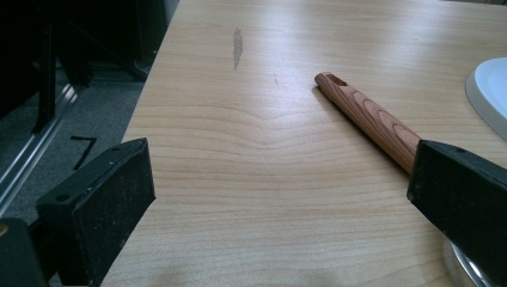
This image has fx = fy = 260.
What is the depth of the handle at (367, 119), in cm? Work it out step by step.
True size ≈ 2.0 cm
Opposite edges: (360, 128), (380, 106)
Size in pixels = √((380 − 360)² + (128 − 106)²) = 30 px
Depth = focal length × true size ÷ size in pixels = 260 × 2.0 ÷ 30 = 17.3 cm
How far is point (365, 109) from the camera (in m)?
0.177
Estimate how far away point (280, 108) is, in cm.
19.5
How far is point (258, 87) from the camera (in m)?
0.212
